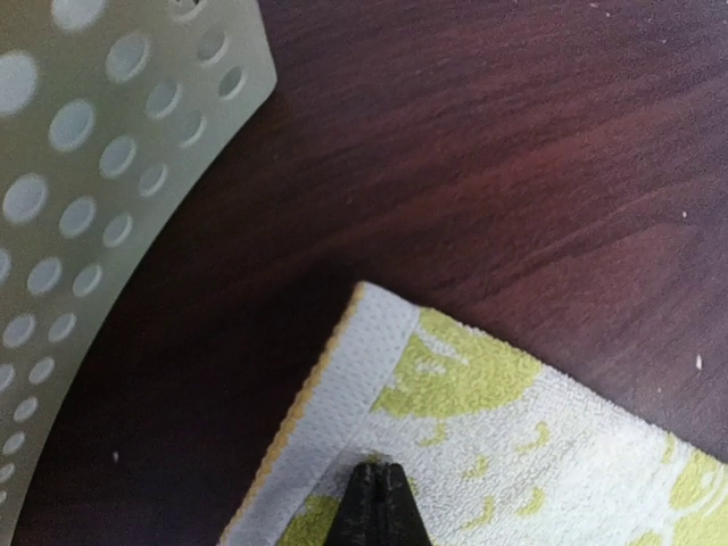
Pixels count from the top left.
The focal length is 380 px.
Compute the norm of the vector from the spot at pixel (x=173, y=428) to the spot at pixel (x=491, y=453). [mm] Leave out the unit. 89
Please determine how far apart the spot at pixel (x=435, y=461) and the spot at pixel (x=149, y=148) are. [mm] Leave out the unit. 102
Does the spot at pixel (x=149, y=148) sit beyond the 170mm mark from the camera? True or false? False.
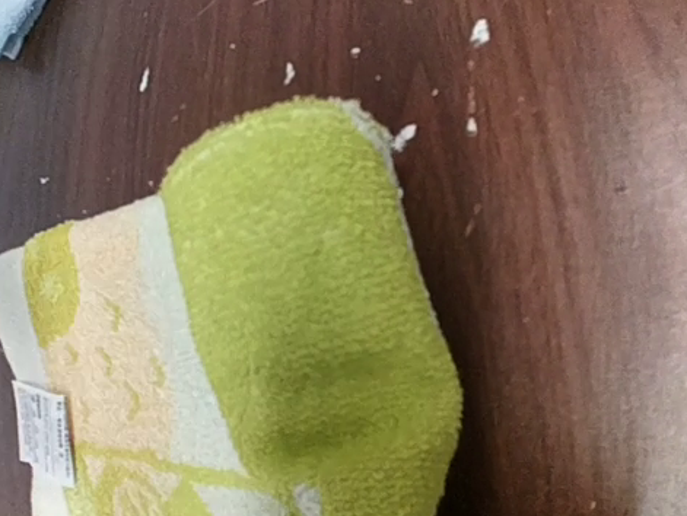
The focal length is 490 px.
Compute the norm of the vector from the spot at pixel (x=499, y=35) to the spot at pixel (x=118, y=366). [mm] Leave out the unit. 129
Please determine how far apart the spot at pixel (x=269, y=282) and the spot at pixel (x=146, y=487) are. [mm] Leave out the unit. 79
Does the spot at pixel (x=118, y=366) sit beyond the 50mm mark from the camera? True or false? True.
